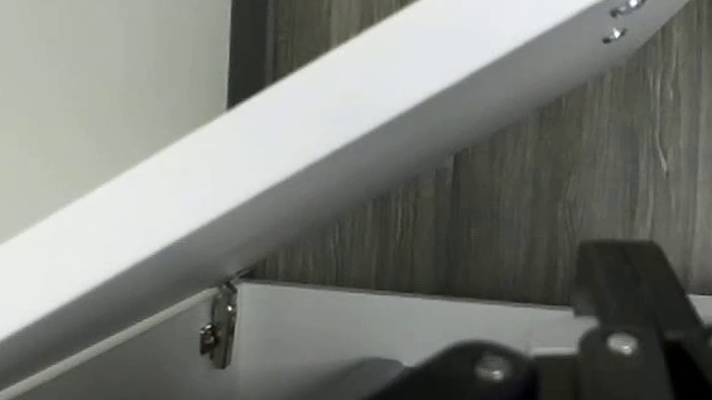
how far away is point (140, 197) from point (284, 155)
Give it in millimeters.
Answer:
Somewhere around 35 millimeters.
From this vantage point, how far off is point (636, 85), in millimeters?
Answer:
Roughly 925 millimeters.
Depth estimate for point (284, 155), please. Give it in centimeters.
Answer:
About 20.7 centimeters from the camera.
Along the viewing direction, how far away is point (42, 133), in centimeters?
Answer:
About 68.0 centimeters.
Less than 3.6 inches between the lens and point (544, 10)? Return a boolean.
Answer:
false
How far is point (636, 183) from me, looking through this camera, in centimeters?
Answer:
Its depth is about 93.4 centimeters.
